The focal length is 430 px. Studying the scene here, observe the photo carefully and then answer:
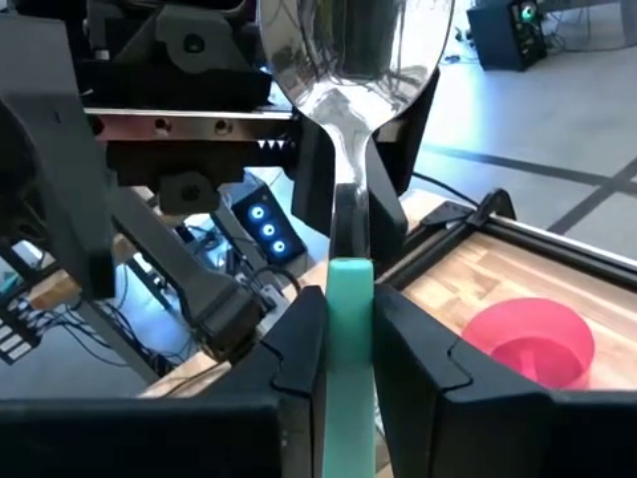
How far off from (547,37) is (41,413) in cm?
390.9

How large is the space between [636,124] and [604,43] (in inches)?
45.72

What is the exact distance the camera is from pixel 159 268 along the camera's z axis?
1.608ft

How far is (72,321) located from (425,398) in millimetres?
1986

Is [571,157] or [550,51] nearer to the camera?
[571,157]

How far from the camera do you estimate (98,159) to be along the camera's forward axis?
0.083 m

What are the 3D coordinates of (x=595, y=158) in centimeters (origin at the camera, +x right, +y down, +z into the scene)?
(127.6, -37.0, 199.0)

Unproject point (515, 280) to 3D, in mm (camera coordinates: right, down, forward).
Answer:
(242, 51, 532)

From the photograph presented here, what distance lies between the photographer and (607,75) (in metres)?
2.545

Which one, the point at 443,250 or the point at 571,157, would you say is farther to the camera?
the point at 571,157

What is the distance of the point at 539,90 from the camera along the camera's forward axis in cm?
278.9

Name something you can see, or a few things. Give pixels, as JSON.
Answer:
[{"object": "spoon", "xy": [348, 80]}]

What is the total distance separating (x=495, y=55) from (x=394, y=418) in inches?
149.28

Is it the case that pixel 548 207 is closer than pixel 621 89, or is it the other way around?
pixel 548 207

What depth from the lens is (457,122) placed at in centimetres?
301.2

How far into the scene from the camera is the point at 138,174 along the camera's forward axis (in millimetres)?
150

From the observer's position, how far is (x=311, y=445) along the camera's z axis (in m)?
0.064

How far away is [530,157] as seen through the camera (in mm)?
2240
